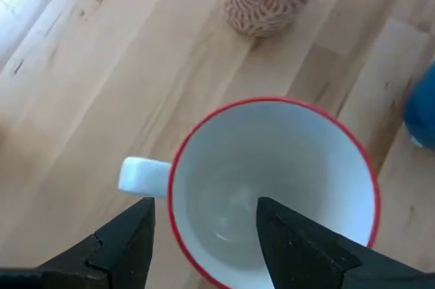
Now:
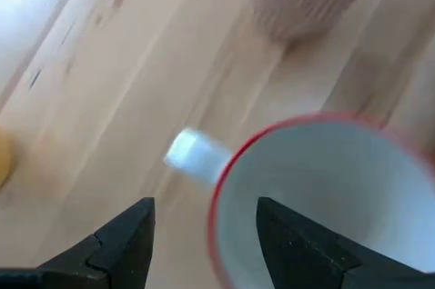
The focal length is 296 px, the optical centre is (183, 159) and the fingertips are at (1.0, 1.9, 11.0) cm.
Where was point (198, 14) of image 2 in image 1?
[174, 11]
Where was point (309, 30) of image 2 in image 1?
[273, 27]
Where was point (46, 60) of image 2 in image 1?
[30, 50]
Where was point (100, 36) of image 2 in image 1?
[84, 28]
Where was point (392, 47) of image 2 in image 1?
[345, 43]
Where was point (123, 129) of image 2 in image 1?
[101, 116]
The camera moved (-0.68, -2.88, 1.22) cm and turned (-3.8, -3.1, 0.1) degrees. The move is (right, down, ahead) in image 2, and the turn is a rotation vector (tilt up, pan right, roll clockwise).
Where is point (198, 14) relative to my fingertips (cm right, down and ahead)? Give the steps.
Same point in image 1: (174, 11)
Lens distortion: small
Without the rotation = (174, 11) rotated by (3.8, 3.1, -0.1) degrees = (190, -14)
Parallax in y = -14 − 14 = -28 px
Pixels from centre = -14 − 159 = -173 px
Depth = (focal length × move down − pixels from centre × move ahead) / parallax = (296 × (-2.88) − (-173) × 1.22) / (-28) = (-852.48 − (-211.06)) / (-28) = -641.42 / (-28) = 22.9 cm
Right of the camera ≈ 1.2 cm
Down from the camera ≈ -11.4 cm
Offset = (right, down, depth) − fingertips = (1.2, -11.4, 22.9) − (1.0, 1.9, 11.0) = (0.2, -13.3, 11.9) cm
Is that point where the fingertips would close? no
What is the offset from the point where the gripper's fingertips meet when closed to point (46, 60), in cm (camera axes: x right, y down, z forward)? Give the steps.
Same point in image 1: (30, 50)
Lens distortion: small
Without the rotation = (30, 50) rotated by (3.8, 3.1, -0.1) degrees = (46, 31)
Parallax in y = 31 − 60 = -29 px
Pixels from centre = 31 − 159 = -128 px
Depth = (focal length × move down − pixels from centre × move ahead) / parallax = (296 × (-2.88) − (-128) × 1.22) / (-29) = (-852.48 − (-156.16)) / (-29) = -696.32 / (-29) = 24.0 cm
Right of the camera = (x − centre x) × depth / focal length = (46 − 183) × 24.0 / 296 = -11.1 cm
Down from the camera = (y − centre y) × depth / focal length = (60 − 159) × 24.0 / 296 = -8.0 cm
Offset = (right, down, depth) − fingertips = (-11.1, -8.0, 24.0) − (1.0, 1.9, 11.0) = (-12.1, -9.9, 13.0) cm
Is that point where the fingertips would close? no
